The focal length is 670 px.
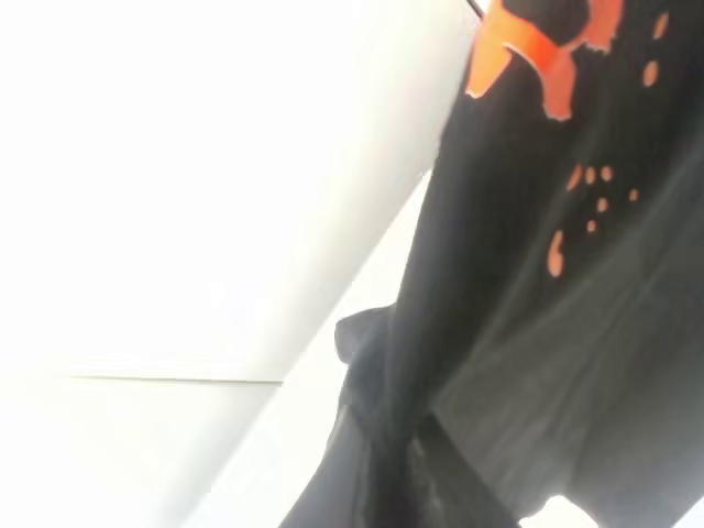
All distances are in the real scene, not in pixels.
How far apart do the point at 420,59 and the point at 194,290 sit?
228 millimetres

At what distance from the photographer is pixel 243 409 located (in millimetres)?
487

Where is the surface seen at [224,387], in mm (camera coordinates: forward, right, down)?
(495, -93, 94)

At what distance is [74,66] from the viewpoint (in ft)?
1.184

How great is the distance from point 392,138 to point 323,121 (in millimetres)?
55

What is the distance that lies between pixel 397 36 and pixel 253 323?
0.746 ft

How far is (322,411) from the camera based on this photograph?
0.444 metres

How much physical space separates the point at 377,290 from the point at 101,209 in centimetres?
18.0

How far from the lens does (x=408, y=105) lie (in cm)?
45.2

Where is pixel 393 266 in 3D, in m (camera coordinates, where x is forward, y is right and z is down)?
(0.433, 0.028, 0.004)

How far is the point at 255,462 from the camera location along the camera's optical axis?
0.465 m

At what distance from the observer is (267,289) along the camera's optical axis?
0.488 m

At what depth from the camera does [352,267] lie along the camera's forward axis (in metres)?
0.456

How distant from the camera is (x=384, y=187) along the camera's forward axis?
17.78 inches

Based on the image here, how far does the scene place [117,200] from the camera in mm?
418

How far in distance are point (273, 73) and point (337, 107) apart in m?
0.053

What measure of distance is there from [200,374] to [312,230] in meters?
0.137

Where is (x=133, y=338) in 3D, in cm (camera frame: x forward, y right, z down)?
(47.6, -15.4, 5.5)
